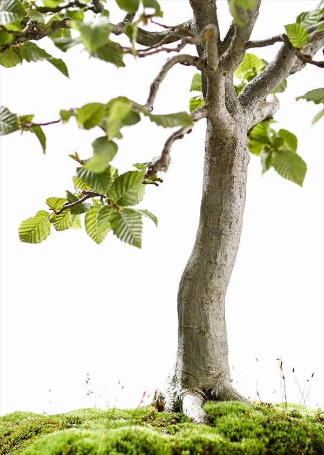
<question>what depth is the exposed root @ (194, 407) at</question>
<answer>approximately 53.8 cm</answer>
<question>Which is at a greater distance from the camera, pixel (181, 373) or the tree branch @ (171, 140)?</question>
<answer>pixel (181, 373)</answer>
<question>In this image, is the green leaf @ (170, 119) over 20 cm away from the camera?</question>
<answer>yep</answer>
<question>Estimate the camera's range to pixel (240, 148).</question>
<answer>approximately 57.5 cm</answer>
<question>How far into the scene is pixel (228, 145), counting from the camera?</question>
<answer>approximately 56.9 cm</answer>
